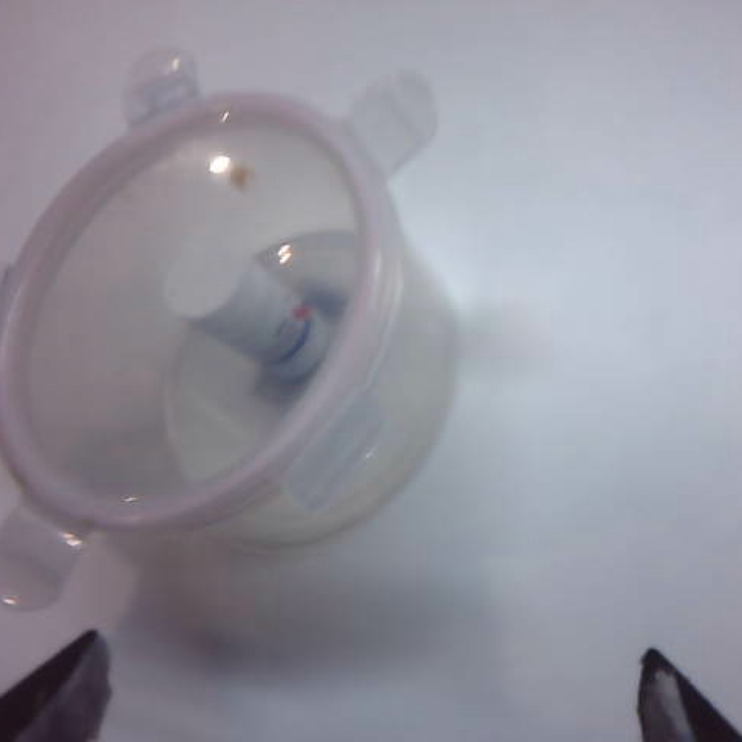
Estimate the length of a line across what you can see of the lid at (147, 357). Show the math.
True size ≈ 15.1 cm
Edge pixels: (25, 486), (350, 144)
Size in the image = √((350 − 25)² + (486 − 144)²) = 472 px
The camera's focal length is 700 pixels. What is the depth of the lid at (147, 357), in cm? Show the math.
Depth = focal length × true size ÷ size in the image = 700 × 15.1 ÷ 472 = 22.4 cm
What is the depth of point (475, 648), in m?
0.237
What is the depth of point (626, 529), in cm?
23.1
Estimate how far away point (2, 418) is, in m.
0.242
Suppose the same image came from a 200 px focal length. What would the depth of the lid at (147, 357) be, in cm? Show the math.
Depth = focal length × true size ÷ size in the image = 200 × 15.1 ÷ 472 = 6.4 cm
